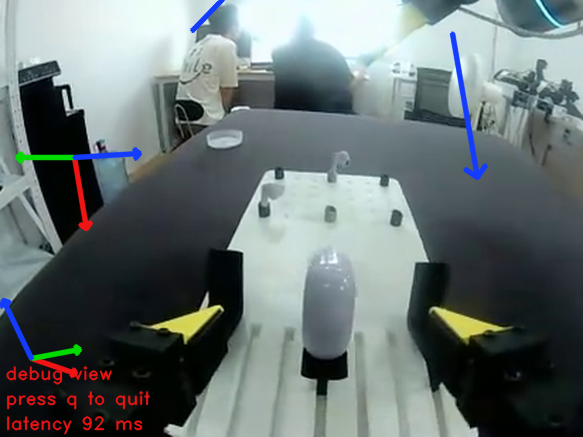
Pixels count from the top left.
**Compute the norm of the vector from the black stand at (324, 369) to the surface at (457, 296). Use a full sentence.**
As the crow flies, the black stand at (324, 369) to the surface at (457, 296) is 125 mm.

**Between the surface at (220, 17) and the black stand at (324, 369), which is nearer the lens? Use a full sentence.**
Between the black stand at (324, 369) and the surface at (220, 17), the one closer to the camera is the black stand at (324, 369).

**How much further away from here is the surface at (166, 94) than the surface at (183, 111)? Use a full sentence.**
Behind the surface at (183, 111), at a greater camera distance, sits the surface at (166, 94), by 623 mm.

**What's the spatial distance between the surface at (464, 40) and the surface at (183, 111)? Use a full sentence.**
Taking depth into account, the surface at (464, 40) and the surface at (183, 111) are 2501 mm apart.

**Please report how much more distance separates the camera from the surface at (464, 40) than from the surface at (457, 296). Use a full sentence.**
The range offset of the surface at (464, 40) beyond the surface at (457, 296) is 1869 mm.

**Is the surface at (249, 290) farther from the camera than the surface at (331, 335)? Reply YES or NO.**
YES.

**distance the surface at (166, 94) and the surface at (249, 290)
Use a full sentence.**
The vector from the surface at (166, 94) to the surface at (249, 290) has a length of 2528 mm.

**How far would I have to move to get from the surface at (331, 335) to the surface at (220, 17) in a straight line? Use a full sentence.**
The distance of the surface at (331, 335) from the surface at (220, 17) is about 1900 mm.

